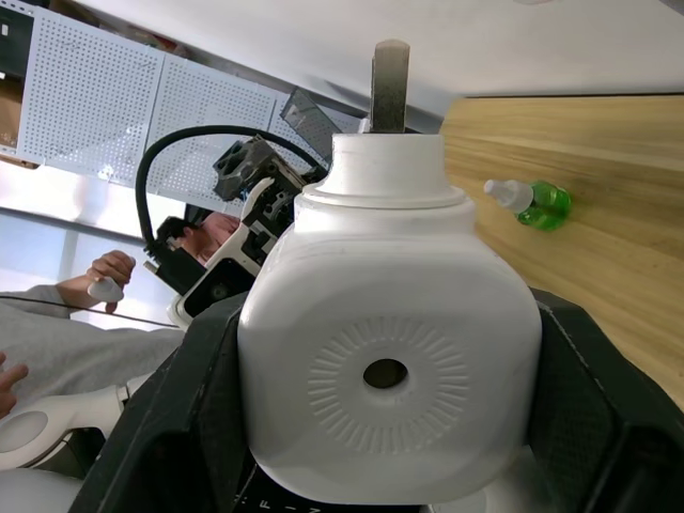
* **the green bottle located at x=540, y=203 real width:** 4 centimeters
